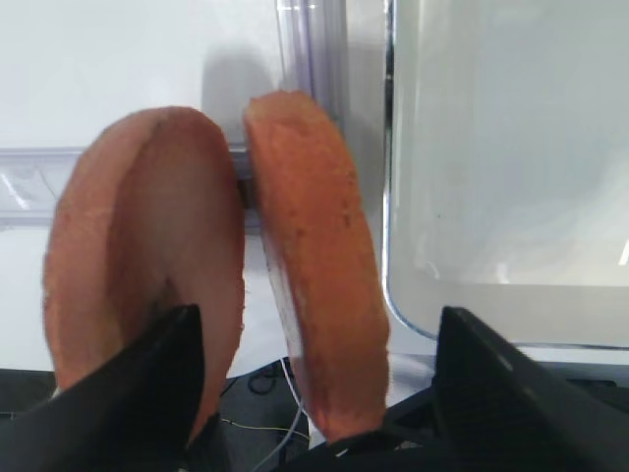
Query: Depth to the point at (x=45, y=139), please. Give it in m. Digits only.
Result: 0.186
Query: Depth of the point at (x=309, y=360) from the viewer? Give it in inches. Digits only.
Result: 3.8
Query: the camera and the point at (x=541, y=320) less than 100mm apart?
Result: no
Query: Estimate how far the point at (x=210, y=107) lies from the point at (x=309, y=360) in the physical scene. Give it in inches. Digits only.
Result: 4.2
